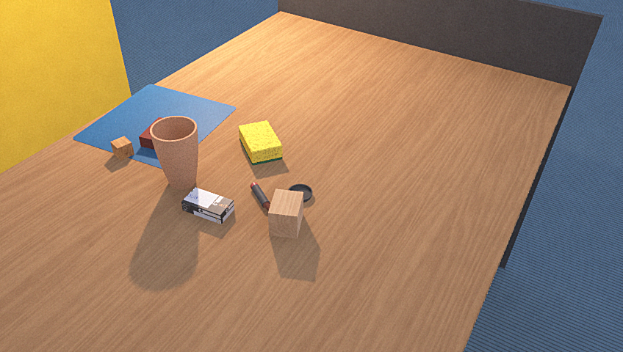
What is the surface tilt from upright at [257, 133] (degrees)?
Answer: 90 degrees.
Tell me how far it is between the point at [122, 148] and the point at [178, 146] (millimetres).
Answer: 221 millimeters.
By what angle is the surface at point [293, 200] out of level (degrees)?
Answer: 0 degrees.
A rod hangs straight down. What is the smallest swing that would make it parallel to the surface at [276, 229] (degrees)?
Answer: 0 degrees.
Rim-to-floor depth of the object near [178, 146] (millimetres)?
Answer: 134 millimeters.
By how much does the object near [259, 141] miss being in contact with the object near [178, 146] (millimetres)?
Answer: 120 millimeters.
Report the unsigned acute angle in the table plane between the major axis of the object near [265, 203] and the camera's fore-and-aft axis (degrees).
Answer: 28 degrees.
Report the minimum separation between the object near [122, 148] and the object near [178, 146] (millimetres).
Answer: 120 millimeters.
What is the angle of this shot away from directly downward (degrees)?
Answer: 51 degrees.
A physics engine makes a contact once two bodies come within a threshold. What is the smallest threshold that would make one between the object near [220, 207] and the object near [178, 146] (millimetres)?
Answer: 28 millimeters.
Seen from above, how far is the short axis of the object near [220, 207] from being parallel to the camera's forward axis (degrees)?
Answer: 25 degrees.
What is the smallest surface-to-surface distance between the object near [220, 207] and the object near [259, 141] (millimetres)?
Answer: 143 millimeters.
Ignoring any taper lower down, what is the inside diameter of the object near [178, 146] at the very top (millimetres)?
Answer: 84 millimeters.
